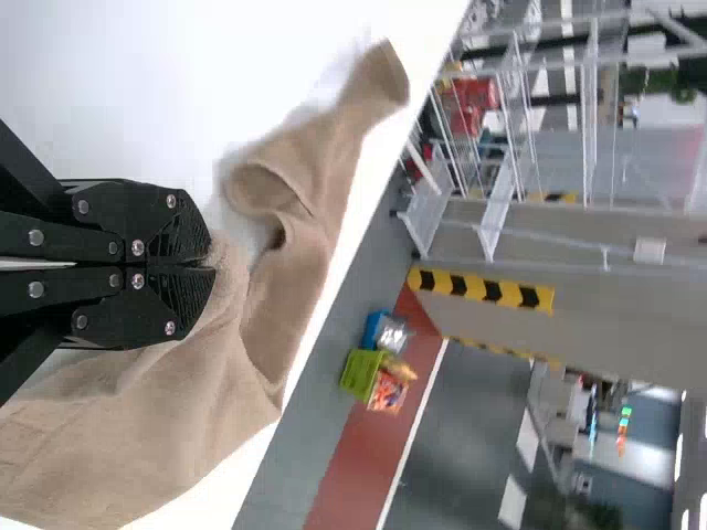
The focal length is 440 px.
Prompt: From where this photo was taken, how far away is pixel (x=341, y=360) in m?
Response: 2.09

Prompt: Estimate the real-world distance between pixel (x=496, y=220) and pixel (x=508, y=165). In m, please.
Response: 0.30

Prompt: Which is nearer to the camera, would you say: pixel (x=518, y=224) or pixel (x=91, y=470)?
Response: pixel (x=91, y=470)

